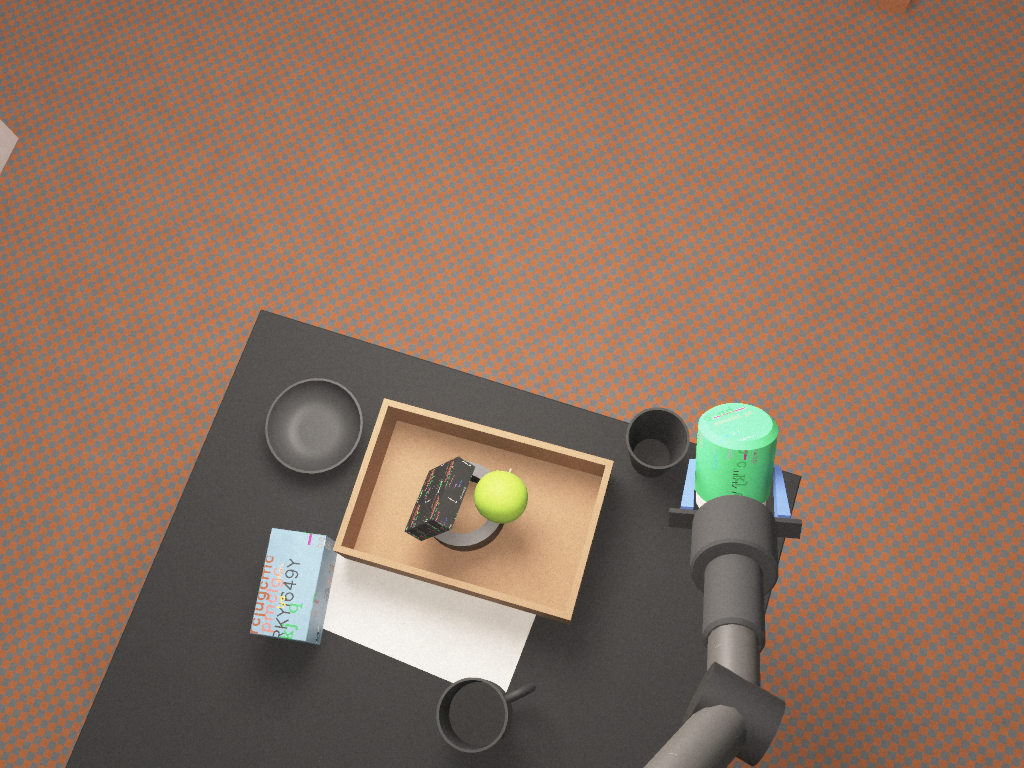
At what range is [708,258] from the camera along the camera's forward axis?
2098 millimetres

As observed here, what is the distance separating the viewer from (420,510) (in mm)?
1260

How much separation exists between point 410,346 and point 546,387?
0.927 feet

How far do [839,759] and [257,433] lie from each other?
3.794ft

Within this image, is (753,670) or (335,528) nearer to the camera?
(753,670)

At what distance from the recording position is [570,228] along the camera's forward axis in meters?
2.13

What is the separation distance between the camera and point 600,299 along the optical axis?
208.4 cm

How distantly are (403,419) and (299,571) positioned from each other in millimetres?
240

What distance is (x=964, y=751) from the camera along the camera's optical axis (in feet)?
5.93

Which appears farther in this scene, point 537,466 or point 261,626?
point 537,466

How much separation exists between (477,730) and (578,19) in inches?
62.34

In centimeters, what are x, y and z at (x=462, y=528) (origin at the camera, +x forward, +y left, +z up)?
(134.8, 6.4, -18.6)

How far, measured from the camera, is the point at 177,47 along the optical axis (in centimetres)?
230.3

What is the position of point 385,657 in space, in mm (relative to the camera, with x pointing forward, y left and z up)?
(1309, 158, -342)

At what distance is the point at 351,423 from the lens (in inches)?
54.70

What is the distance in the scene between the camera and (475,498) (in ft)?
4.15
